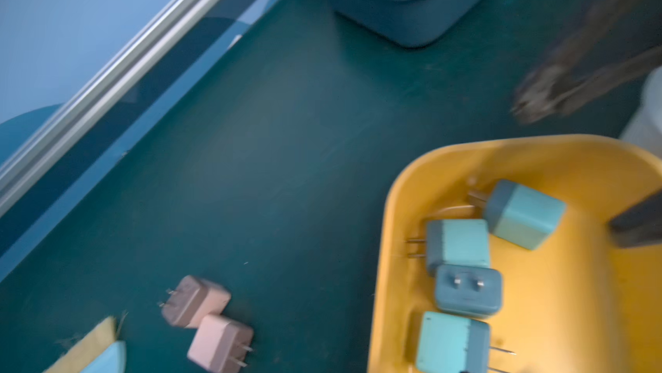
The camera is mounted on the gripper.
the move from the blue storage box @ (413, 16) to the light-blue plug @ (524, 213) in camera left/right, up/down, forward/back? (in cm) right: 5, down: 20, back: 11
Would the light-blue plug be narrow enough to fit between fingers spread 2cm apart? no
